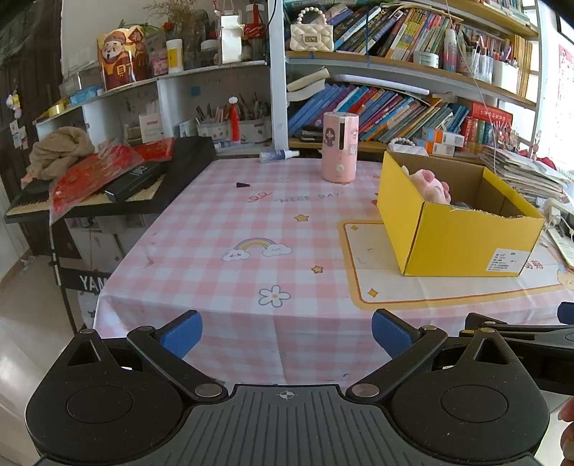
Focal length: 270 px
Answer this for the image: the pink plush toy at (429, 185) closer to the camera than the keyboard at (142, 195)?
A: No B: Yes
B
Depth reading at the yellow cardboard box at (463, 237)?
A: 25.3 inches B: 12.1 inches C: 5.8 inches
B
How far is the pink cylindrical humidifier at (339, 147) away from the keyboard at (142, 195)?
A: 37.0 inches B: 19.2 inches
B
